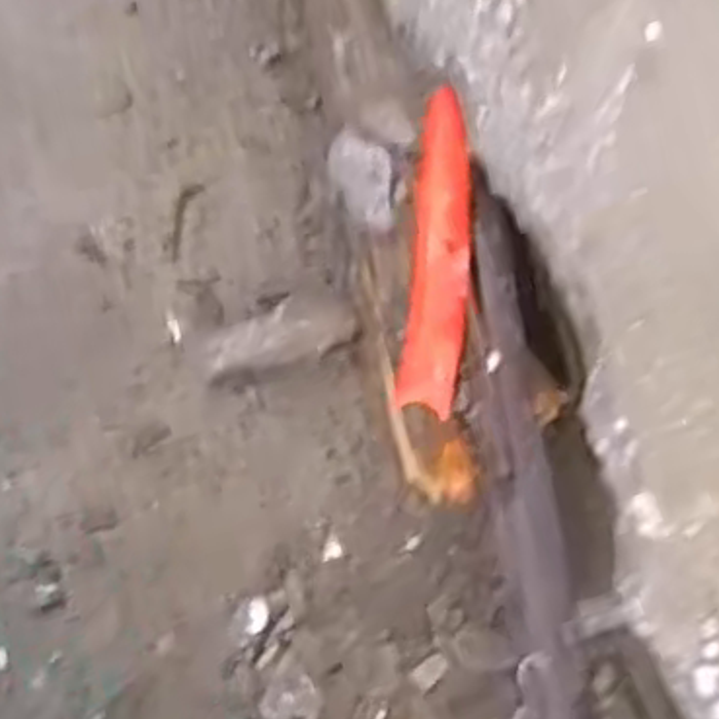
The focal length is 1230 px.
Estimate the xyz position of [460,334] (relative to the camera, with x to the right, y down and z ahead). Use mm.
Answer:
(37, -9, 448)

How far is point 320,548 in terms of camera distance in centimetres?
54.9

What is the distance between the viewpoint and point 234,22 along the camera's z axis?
2.135ft

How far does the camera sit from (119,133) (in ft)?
2.048

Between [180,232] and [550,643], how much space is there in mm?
287

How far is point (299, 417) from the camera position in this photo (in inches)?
22.60

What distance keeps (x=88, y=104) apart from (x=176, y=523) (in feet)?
0.728

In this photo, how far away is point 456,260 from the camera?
461 mm

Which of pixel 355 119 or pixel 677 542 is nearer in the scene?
pixel 677 542

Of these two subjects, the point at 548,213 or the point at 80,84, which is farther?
the point at 80,84

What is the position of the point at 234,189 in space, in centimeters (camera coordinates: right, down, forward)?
(-6.3, -8.5, 62.0)

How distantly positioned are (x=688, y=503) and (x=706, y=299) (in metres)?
0.078

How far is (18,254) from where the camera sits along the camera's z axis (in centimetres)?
59.7

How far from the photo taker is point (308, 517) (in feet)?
1.821

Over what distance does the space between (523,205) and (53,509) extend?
25.3 cm

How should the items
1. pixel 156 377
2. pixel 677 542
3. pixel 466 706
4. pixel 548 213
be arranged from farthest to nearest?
1. pixel 156 377
2. pixel 466 706
3. pixel 548 213
4. pixel 677 542

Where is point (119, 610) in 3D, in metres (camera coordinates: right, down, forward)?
(-0.103, 0.108, 0.537)

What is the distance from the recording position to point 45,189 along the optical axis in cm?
60.8

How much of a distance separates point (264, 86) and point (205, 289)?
4.62 inches

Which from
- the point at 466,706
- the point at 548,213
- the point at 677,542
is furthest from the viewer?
the point at 466,706

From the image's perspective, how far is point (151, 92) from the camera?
63.2 cm

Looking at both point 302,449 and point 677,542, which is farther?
point 302,449

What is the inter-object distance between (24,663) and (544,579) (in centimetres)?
22.9
